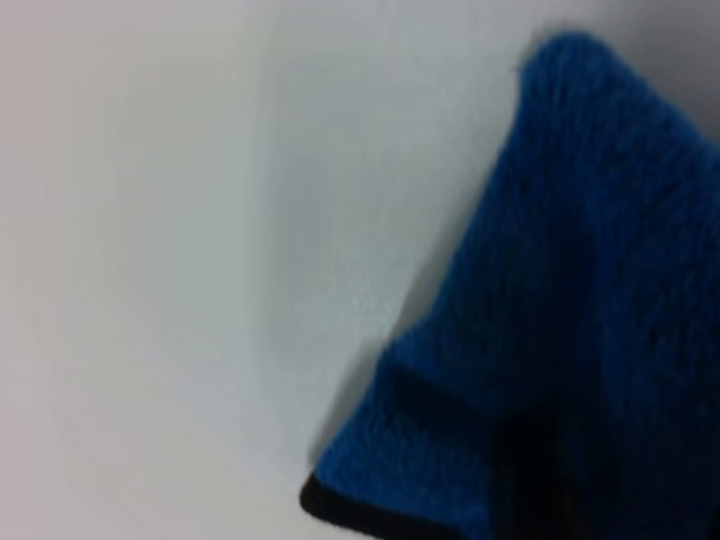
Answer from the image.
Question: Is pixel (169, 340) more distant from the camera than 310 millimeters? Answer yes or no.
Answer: No.

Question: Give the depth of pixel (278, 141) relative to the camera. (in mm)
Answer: I'd estimate 116 millimeters.

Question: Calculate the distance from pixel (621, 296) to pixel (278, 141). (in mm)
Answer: Just about 65 millimeters.

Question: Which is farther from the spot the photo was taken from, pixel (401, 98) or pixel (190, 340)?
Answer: Pixel (190, 340) lies farther out.

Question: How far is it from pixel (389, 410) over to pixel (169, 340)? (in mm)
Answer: ~46 millimeters

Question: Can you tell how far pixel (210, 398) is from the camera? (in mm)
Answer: Approximately 142 millimeters.

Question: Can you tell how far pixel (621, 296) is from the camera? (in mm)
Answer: Approximately 120 millimeters.

